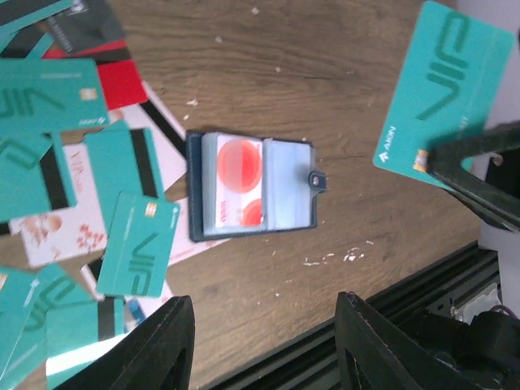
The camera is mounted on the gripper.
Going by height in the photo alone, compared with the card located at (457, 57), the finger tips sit lower.
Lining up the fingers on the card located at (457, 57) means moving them 10 cm right and 7 cm up.
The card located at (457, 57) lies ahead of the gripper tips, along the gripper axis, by 10 cm.
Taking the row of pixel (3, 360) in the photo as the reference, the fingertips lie above it.
